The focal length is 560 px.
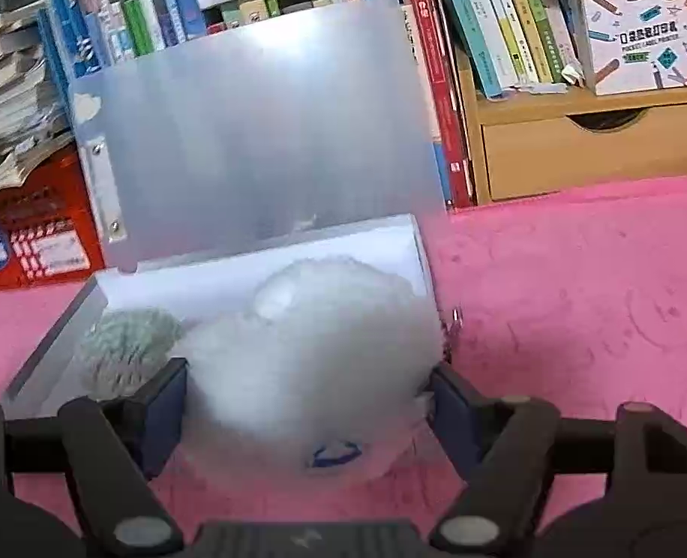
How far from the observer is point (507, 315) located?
364 millimetres

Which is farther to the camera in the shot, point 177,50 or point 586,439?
point 177,50

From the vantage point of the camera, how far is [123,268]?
0.492 metres

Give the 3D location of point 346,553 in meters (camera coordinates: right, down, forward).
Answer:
(0.001, 0.030, 0.055)

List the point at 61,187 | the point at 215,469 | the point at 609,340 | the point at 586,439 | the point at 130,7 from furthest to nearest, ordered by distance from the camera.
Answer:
the point at 61,187
the point at 130,7
the point at 609,340
the point at 215,469
the point at 586,439

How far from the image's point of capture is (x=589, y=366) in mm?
306

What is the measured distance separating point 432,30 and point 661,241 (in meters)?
0.251

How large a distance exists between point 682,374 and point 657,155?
0.243 meters

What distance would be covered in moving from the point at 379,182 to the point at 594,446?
1.319ft

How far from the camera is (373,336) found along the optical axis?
0.130m

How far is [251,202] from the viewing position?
19.01 inches

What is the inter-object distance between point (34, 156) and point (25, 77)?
0.314 feet

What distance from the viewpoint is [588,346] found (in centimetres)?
32.0

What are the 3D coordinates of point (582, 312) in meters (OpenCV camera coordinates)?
(0.158, 0.024, 0.347)

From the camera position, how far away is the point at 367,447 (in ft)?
0.418

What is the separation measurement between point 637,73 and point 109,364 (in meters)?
0.475

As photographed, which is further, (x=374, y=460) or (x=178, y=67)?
(x=178, y=67)

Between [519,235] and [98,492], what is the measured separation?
423 millimetres

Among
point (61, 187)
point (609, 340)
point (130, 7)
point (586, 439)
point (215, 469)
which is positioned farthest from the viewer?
point (61, 187)

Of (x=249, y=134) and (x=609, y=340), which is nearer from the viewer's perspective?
(x=609, y=340)

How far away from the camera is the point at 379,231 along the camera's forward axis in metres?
0.452

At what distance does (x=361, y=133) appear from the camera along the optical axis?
0.463 meters

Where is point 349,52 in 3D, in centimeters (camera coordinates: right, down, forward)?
(0.6, -19.1, 44.7)
